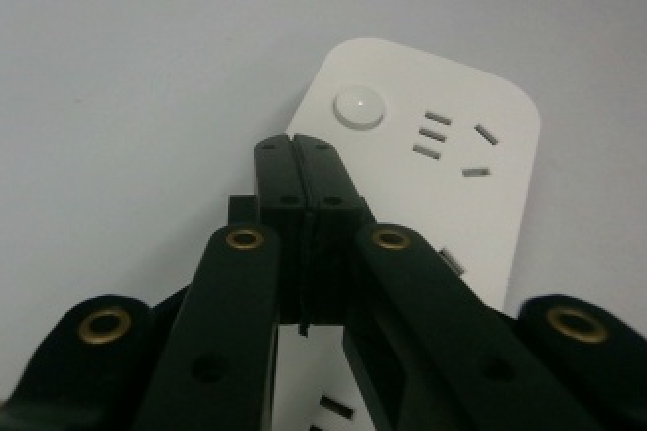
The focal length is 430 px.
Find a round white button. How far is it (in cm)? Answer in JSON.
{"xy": [360, 106], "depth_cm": 12.9}
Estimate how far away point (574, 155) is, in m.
0.16
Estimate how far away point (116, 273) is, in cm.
13.9
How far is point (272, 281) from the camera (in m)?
0.07
